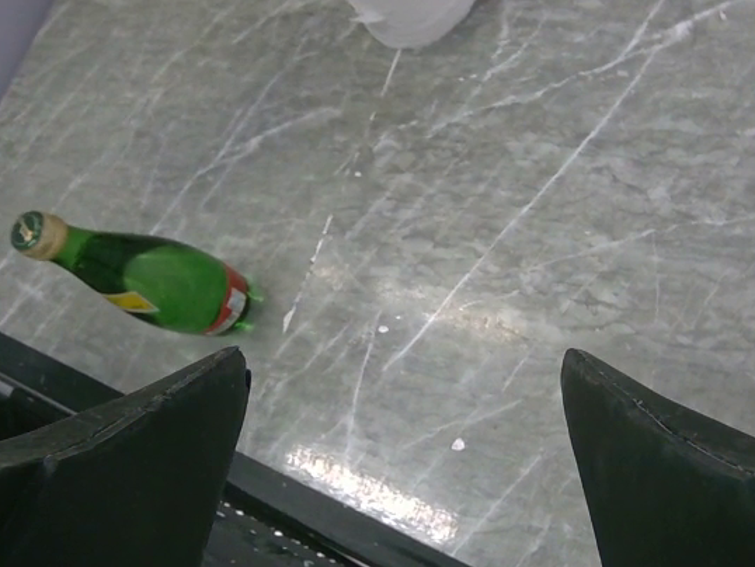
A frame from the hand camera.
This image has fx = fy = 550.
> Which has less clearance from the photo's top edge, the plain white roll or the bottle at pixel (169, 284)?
the plain white roll
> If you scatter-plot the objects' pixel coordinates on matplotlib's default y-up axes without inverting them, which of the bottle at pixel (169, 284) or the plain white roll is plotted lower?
the plain white roll
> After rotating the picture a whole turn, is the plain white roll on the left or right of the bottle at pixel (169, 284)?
right
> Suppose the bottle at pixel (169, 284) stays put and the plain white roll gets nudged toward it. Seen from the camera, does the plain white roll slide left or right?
left
